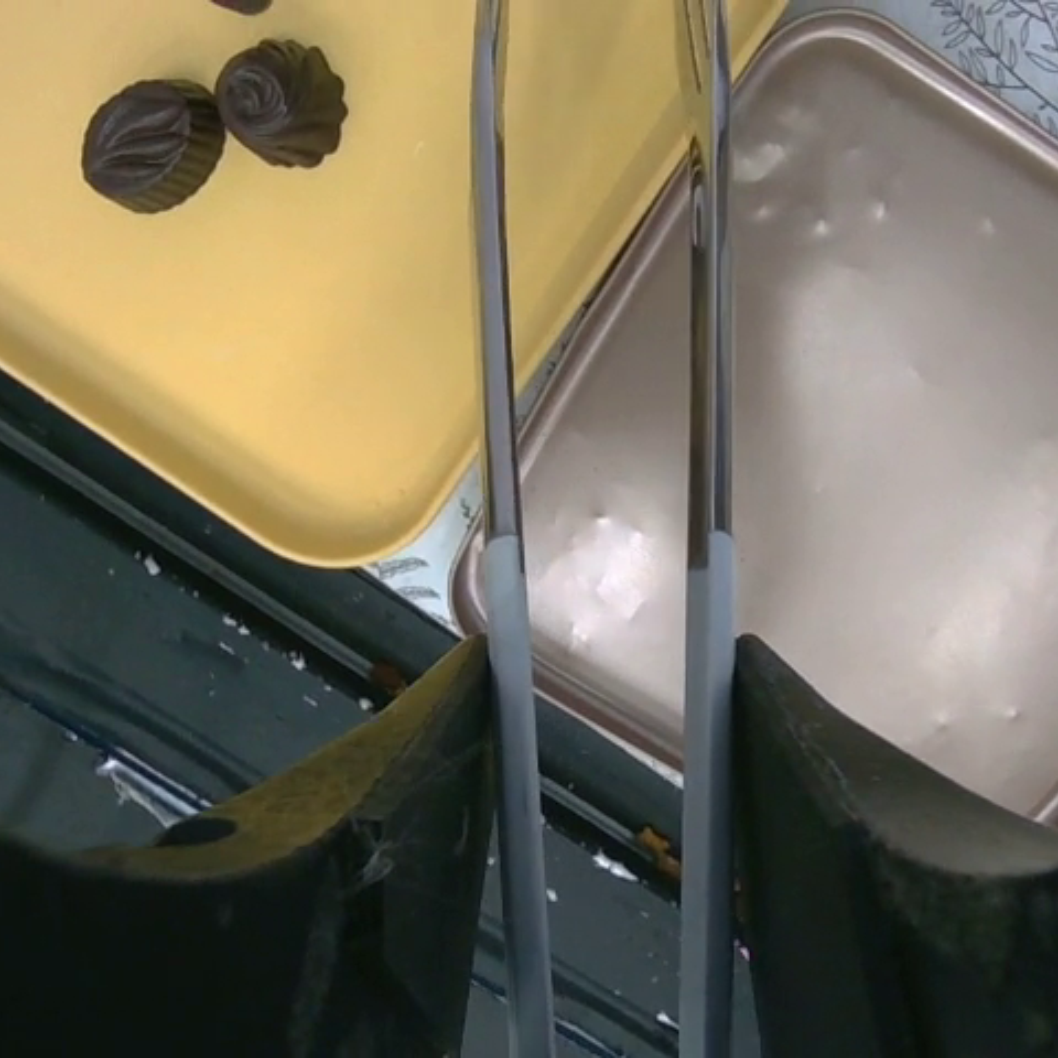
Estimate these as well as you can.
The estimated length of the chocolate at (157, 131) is 36 mm.
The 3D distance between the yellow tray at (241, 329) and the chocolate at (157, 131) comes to 50 mm.
